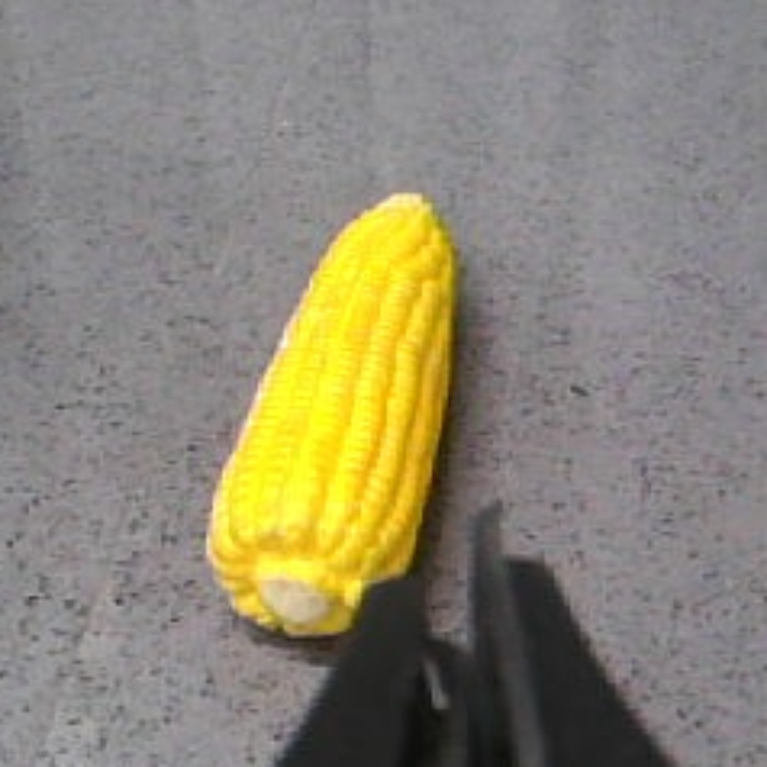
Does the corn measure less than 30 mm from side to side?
no
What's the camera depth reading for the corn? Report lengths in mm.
roughly 380 mm
